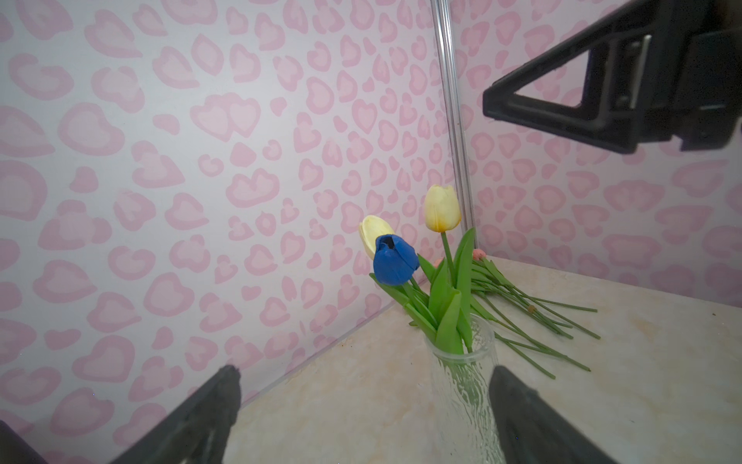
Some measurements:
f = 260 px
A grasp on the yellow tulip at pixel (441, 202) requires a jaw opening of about 1.3 in.
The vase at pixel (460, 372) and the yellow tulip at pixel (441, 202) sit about 5.9 in from each other.
